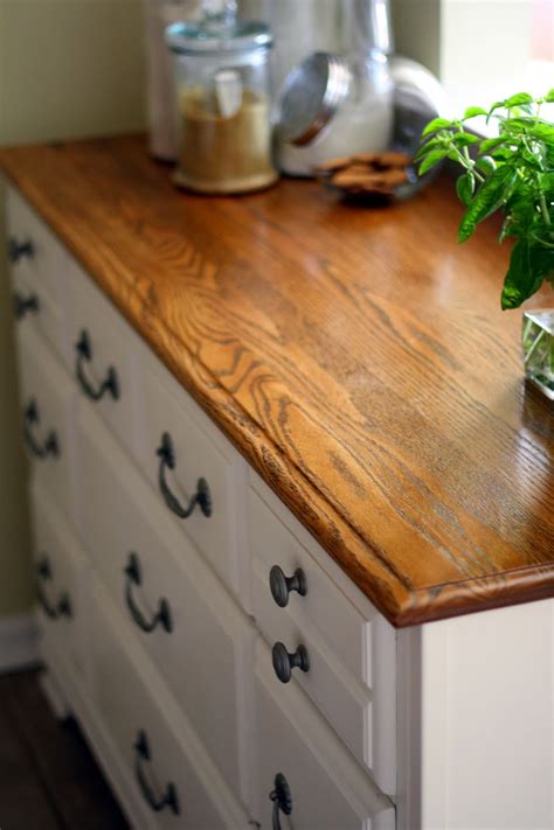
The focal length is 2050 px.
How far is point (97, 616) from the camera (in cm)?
230.6
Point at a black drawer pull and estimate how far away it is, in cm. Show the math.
Location: (146, 786)
Edge pixels: (137, 736), (175, 815)
Size in the image = √((175 − 137)² + (815 − 736)²) = 88 px
True size ≈ 9.2 cm
Distance = focal length × true size / size in the image = 2050 × 9.2 / 88 = 214.3 cm
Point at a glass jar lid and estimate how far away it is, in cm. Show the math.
Location: (217, 36)
Edge pixels: (166, 39), (271, 35)
Size in the image = √((271 − 166)² + (39 − 35)²) = 105 px
True size ≈ 11.4 cm
Distance = focal length × true size / size in the image = 2050 × 11.4 / 105 = 222.6 cm
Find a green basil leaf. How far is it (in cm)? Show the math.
Location: (486, 200)
Edge pixels: (458, 241), (510, 167)
Size in the image = √((510 − 458)² + (241 − 167)²) = 90 px
True size ≈ 7.1 cm
Distance = focal length × true size / size in the image = 2050 × 7.1 / 90 = 161.7 cm
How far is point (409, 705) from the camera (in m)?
1.534
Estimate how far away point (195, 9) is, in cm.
231.4
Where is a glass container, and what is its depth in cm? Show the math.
Location: (222, 104)
Edge pixels: (217, 13), (227, 193)
Size in the image = √((227 − 217)² + (193 − 13)²) = 180 px
True size ≈ 19.6 cm
Distance = focal length × true size / size in the image = 2050 × 19.6 / 180 = 223.2 cm
